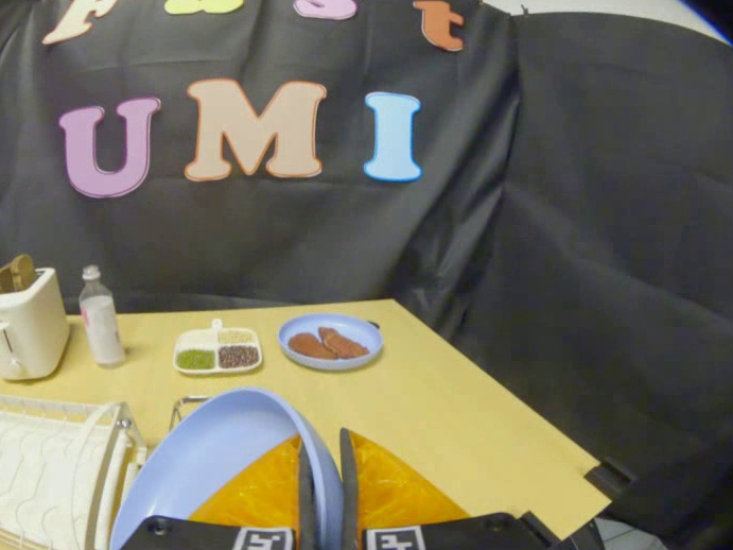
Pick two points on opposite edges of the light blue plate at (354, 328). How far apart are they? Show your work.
Actual size ≈ 19.9 cm
Opposite edges: (279, 342), (383, 342)
Size in pixels = 383 − 279 = 104 px
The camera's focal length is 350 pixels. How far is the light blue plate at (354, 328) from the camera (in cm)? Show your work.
Distance from the camera = focal length × actual size / size in pixels = 350 × 19.9 / 104 = 67.0 cm
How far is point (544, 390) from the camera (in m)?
0.841
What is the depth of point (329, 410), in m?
0.480
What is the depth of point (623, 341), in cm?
61.0
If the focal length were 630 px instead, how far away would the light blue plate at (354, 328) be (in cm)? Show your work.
Distance from the camera = focal length × actual size / size in pixels = 630 × 19.9 / 104 = 120.5 cm
